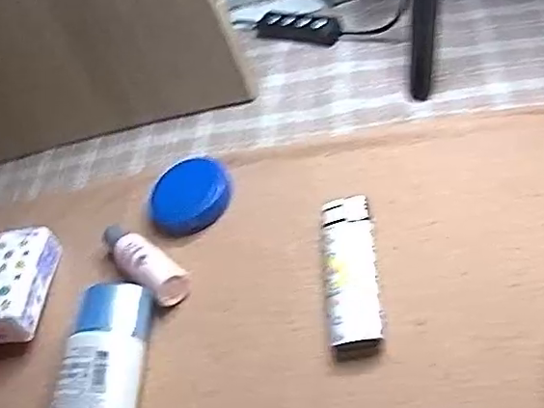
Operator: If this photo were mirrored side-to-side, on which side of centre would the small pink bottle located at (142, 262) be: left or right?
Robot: Right.
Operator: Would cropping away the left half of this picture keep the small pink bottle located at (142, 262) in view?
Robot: No.
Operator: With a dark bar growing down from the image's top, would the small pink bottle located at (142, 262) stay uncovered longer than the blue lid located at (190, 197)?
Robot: Yes.
